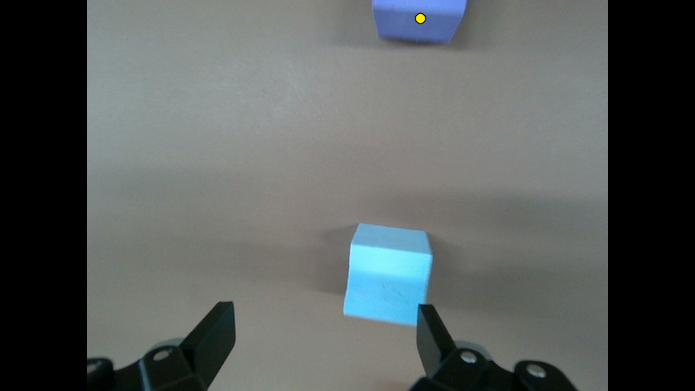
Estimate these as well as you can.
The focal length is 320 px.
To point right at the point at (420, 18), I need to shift 5.9 cm to the right and 17.4 cm up.
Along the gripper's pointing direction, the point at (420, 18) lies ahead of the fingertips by 6.8 cm.
